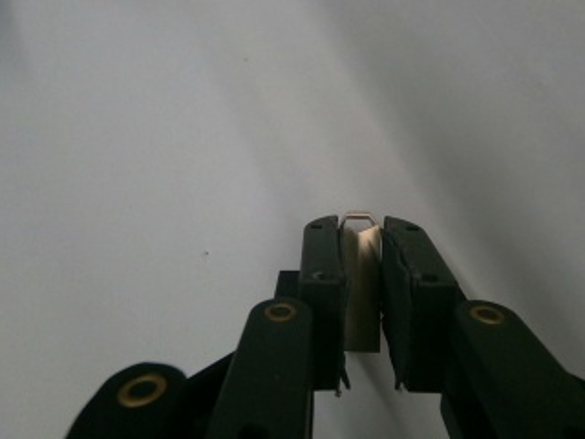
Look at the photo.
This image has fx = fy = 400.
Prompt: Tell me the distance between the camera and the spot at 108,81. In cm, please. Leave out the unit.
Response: 15.0

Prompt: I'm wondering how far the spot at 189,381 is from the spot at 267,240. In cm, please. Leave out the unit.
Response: 6.6

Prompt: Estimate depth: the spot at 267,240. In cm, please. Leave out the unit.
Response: 12.4

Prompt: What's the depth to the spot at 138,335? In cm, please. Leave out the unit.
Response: 11.9

